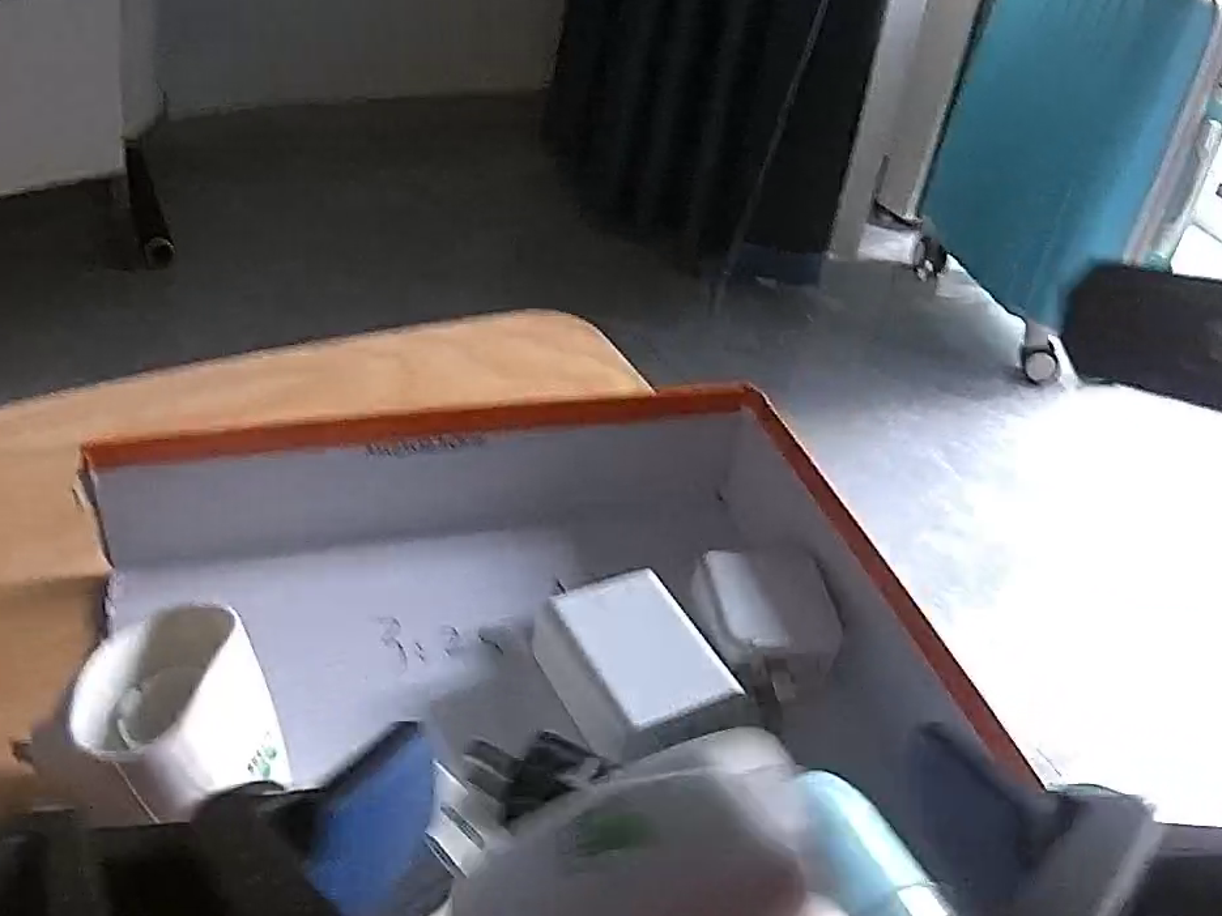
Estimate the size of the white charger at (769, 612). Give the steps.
Physical span: about 4.7 cm
Opposite edges: (732, 551), (814, 685)
Span in pixels = sqrt((814 - 732)^2 + (685 - 551)^2) = 157 px
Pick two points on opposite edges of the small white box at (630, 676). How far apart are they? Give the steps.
Physical span: about 4.4 cm
Opposite edges: (567, 715), (700, 634)
Span in pixels = sqrt((700 - 567)^2 + (715 - 634)^2) = 156 px
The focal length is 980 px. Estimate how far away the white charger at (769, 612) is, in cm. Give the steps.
Distance = focal length * physical span / span in pixels = 980 * 4.7 / 157 = 29.3 cm
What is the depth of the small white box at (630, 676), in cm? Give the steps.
Distance = focal length * physical span / span in pixels = 980 * 4.4 / 156 = 27.6 cm
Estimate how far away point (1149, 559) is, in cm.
108.1
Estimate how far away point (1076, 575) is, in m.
1.030
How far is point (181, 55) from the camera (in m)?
1.245
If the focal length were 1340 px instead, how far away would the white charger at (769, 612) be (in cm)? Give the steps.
Distance = focal length * physical span / span in pixels = 1340 * 4.7 / 157 = 40.1 cm
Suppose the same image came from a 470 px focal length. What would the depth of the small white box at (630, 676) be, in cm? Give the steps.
Distance = focal length * physical span / span in pixels = 470 * 4.4 / 156 = 13.3 cm
